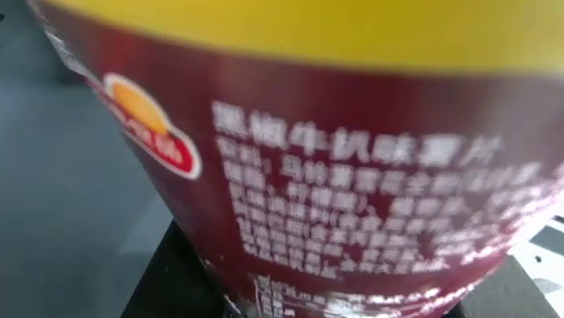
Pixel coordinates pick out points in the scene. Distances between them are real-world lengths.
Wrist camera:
The distance separating the spot at (66, 156) and the spot at (85, 195) is roughly 0.031 m.
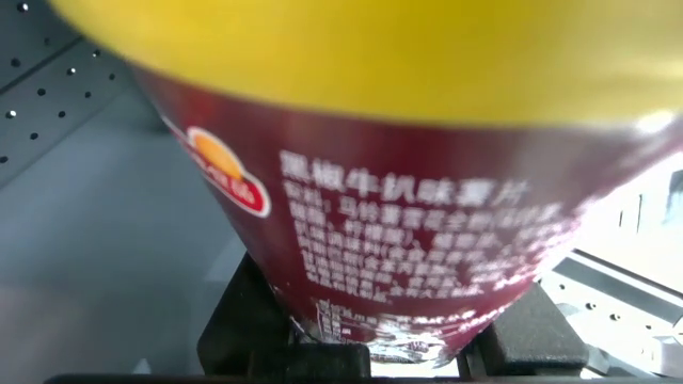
The distance separating the spot at (36, 153) and the spot at (165, 294) is roughly 0.155 m.
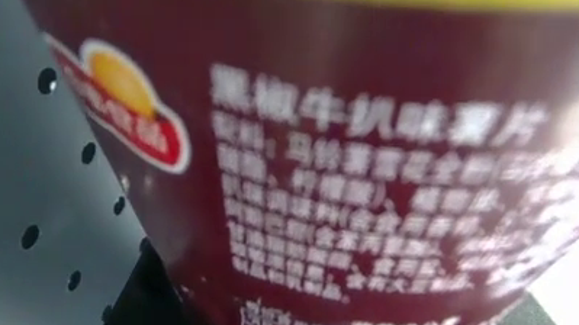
The distance separating the spot at (48, 308) and the spot at (96, 212) is roughly 0.024 m.
